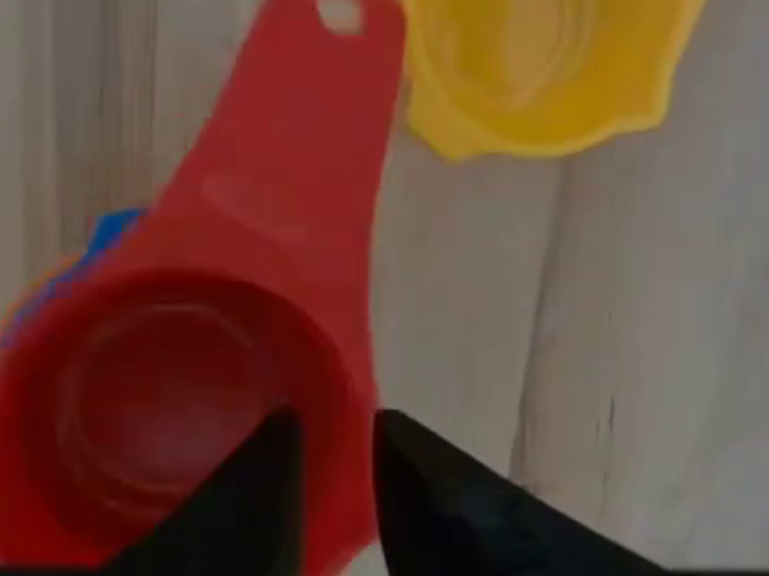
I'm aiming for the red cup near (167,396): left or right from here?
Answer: I'm going with left.
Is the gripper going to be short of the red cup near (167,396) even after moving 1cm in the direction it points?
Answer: yes
